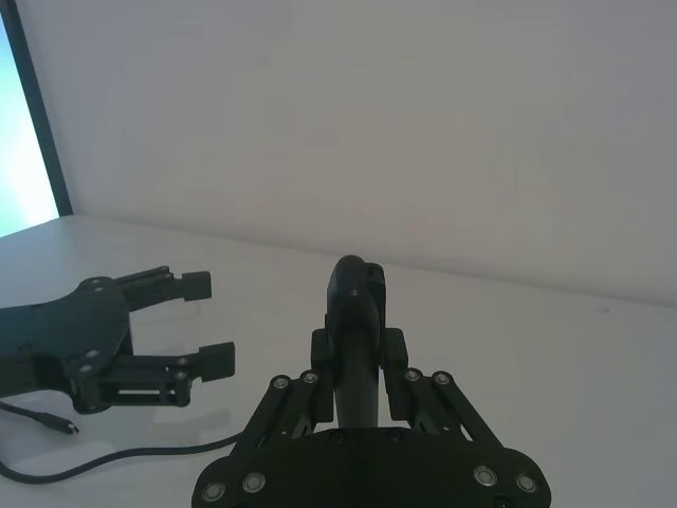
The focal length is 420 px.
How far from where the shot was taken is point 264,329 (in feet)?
1.504

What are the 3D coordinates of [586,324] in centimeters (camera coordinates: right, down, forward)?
(29.0, 8.3, 48.6)

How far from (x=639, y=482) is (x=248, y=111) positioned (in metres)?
0.599

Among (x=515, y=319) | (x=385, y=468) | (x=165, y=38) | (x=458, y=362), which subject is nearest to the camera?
(x=385, y=468)

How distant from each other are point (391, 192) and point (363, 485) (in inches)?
20.33

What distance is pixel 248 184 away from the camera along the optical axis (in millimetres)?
654

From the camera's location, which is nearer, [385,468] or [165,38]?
[385,468]

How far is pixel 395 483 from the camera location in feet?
0.317

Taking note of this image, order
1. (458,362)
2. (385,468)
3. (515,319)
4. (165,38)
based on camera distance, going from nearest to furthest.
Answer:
(385,468), (458,362), (515,319), (165,38)

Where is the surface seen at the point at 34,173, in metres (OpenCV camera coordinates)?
(-0.607, -0.161, 0.816)

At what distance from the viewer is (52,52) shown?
2.179ft

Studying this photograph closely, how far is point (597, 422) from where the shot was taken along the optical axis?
1.169 ft

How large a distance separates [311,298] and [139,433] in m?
0.241

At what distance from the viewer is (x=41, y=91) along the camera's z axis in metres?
0.705

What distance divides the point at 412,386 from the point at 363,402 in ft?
0.077

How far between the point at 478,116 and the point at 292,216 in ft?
1.000

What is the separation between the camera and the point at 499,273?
0.589m

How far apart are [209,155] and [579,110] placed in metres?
0.513

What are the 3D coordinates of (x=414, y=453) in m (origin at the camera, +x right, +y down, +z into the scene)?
(0.019, 0.051, 0.106)

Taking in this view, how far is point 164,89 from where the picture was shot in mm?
629

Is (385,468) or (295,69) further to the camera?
(295,69)

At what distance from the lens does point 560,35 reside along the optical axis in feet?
1.490

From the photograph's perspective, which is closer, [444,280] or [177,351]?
[177,351]
